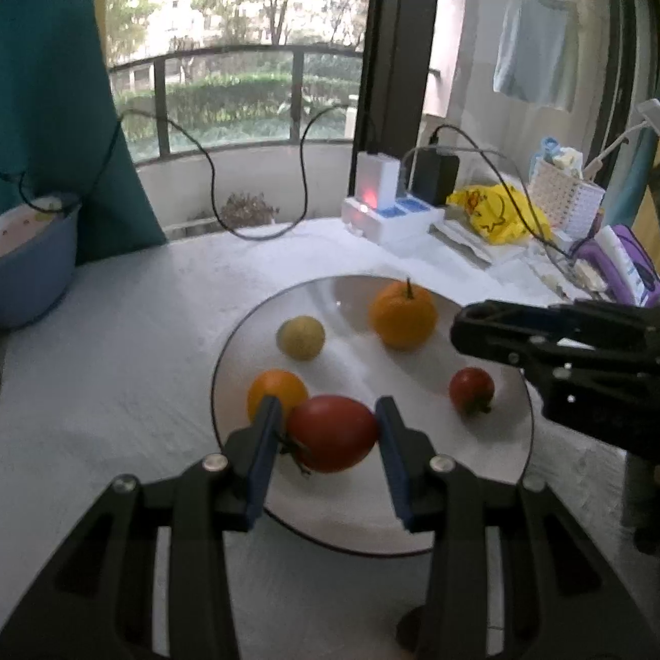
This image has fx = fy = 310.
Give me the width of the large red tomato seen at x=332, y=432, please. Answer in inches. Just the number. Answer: 1.2
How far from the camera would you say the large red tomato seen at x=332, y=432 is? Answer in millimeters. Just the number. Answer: 103
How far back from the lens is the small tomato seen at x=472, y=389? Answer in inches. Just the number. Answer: 6.0
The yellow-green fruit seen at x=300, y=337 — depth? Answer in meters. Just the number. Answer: 0.176
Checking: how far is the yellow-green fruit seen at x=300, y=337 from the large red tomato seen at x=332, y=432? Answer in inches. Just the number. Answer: 3.2
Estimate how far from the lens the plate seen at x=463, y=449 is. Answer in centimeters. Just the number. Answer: 14.9
